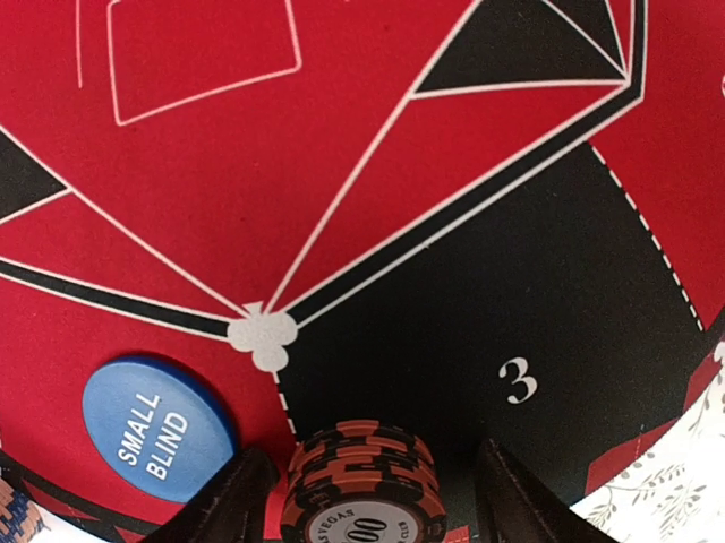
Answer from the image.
Length of the straight line joining the spot at pixel (672, 475) and the spot at pixel (619, 269) in metres? About 0.107 m
If you stretched a string from the spot at pixel (640, 434) straight to the spot at pixel (216, 111), how long would it be in metres? About 0.155 m
The spot at pixel (672, 55) from the spot at pixel (414, 167), distance in metres? About 0.086 m
Where along the depth axis is the spot at pixel (161, 163), counting from the camera in metres? About 0.076 m
